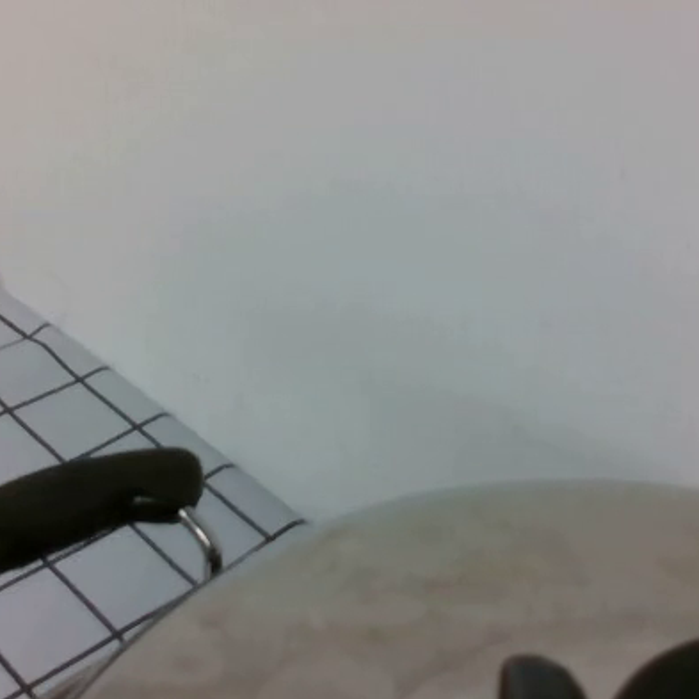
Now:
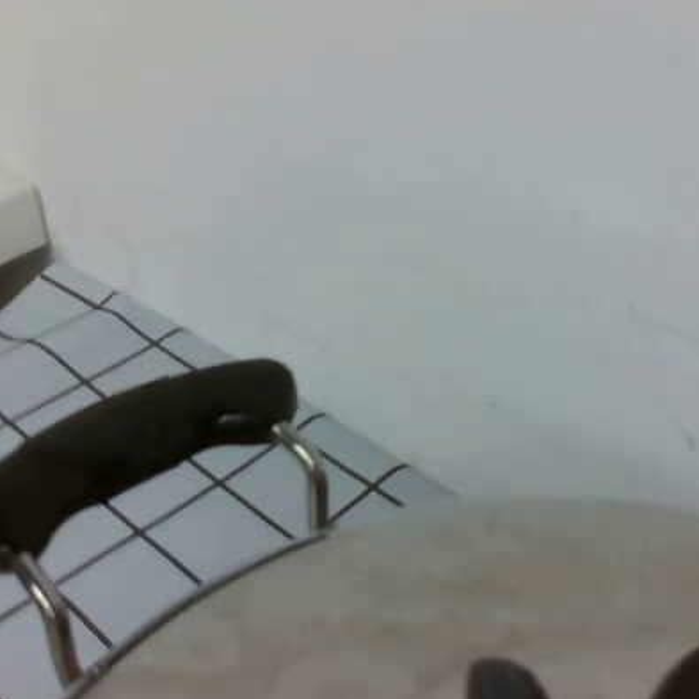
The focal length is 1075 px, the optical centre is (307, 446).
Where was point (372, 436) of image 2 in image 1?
[277, 487]
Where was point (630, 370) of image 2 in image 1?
[505, 461]
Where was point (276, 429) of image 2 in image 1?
[182, 513]
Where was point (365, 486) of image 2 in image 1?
[263, 538]
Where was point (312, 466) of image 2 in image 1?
[208, 545]
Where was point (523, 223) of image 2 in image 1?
[423, 322]
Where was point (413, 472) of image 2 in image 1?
[311, 524]
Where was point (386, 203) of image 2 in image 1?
[305, 284]
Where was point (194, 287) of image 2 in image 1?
[122, 329]
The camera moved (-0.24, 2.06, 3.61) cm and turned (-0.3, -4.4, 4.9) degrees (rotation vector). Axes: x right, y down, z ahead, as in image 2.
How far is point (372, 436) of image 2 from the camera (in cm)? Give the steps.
Match in image 1: (277, 487)
Lens distortion: small
Without the rotation = (277, 487) rotated by (0.3, 4.4, -4.9) degrees = (363, 480)
Parallax in y = 480 - 436 = 44 px
Pixels from centre = 480 - 446 = 34 px
Depth = (focal length * move down - pixels from centre * move ahead) / parallax = (1075 * 2.06 - 34 * 3.61) / 44 = (2214.5 - 122.74) / 44 = 2091.76 / 44 = 47.5 cm
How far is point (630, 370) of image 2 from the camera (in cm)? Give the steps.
Match in image 1: (505, 461)
Lens distortion: small
Without the rotation = (505, 461) rotated by (0.3, 4.4, -4.9) degrees = (592, 435)
Parallax in y = 435 - 370 = 65 px
Pixels from centre = 435 - 446 = -11 px
Depth = (focal length * move down - pixels from centre * move ahead) / parallax = (1075 * 2.06 - (-11) * 3.61) / 65 = (2214.5 - (-39.71)) / 65 = 2254.21 / 65 = 34.7 cm
